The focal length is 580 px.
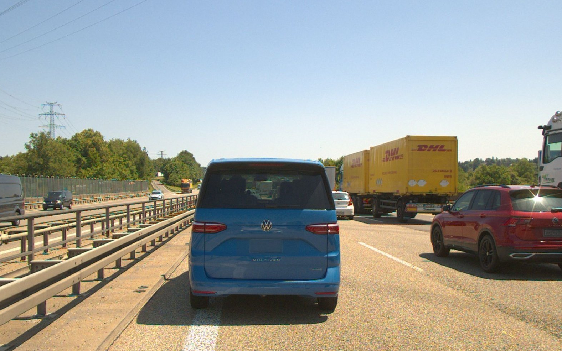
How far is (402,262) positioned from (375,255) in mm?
1370

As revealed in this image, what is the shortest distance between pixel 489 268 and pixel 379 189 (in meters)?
21.9

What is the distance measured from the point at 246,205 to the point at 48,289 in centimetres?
234

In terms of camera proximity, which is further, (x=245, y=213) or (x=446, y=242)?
(x=446, y=242)

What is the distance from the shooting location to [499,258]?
35.5ft

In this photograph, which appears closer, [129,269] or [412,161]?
[129,269]

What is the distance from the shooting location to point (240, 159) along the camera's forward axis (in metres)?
7.45

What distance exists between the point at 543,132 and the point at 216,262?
473 inches

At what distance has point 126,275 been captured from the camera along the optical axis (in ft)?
30.9

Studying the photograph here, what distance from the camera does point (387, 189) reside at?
31.0m

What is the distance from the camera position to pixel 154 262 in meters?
11.3

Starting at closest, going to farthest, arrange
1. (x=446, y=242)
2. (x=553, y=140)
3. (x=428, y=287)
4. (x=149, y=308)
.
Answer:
1. (x=149, y=308)
2. (x=428, y=287)
3. (x=446, y=242)
4. (x=553, y=140)

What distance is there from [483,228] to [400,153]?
57.8ft

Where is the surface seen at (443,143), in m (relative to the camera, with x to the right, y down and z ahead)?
(7.83, -1.47, 28.07)

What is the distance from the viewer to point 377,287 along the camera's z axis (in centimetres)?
926

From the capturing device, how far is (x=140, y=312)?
23.1 ft

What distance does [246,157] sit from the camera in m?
7.26

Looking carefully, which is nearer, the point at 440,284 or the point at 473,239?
the point at 440,284

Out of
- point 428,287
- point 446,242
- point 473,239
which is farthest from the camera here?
point 446,242

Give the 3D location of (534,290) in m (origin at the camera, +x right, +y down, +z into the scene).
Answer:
(3.97, 1.72, 9.12)

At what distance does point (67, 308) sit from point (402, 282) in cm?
542

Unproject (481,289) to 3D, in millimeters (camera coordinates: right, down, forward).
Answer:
(3172, 1725, 9153)

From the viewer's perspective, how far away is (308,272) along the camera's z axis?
22.0 ft
